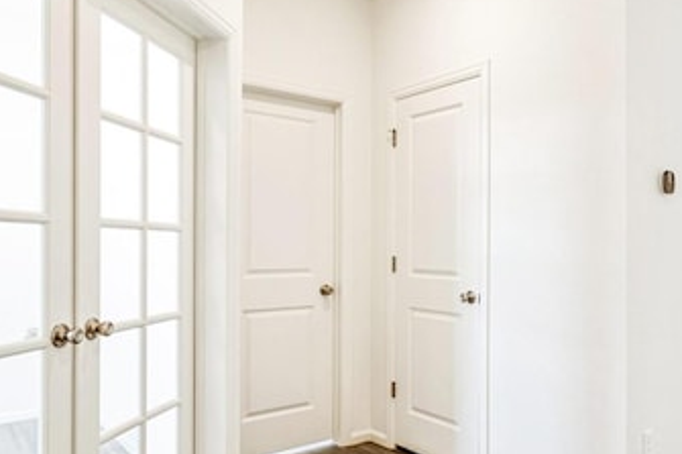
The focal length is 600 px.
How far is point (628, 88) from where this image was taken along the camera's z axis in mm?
2257

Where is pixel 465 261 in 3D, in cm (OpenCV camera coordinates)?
(66, 18, 305)

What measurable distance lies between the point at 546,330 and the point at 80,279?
181cm

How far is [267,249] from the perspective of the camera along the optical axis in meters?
3.46

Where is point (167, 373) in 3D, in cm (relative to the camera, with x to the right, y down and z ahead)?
(-64, 57, 246)

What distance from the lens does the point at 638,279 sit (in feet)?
7.45

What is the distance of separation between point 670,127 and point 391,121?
161 cm

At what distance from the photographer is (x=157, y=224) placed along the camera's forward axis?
7.85ft

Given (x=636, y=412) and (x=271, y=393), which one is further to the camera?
(x=271, y=393)

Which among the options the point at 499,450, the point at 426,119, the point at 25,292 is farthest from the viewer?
the point at 426,119

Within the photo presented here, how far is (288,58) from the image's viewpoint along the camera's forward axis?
3454 mm

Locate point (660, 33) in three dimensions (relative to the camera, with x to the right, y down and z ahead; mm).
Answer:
(1377, -838, 2395)

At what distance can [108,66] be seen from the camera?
2155mm

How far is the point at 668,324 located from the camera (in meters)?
2.40

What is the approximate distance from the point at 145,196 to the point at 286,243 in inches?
49.7

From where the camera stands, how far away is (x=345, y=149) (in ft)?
11.9

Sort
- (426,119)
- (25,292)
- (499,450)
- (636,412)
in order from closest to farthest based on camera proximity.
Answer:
(25,292) < (636,412) < (499,450) < (426,119)

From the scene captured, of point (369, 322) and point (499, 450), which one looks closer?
point (499, 450)

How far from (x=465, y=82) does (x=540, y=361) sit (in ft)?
4.81

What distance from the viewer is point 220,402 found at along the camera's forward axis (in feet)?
8.34

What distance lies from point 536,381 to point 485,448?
0.50 meters

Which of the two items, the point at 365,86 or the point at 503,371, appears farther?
the point at 365,86

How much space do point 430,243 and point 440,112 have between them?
2.34 ft
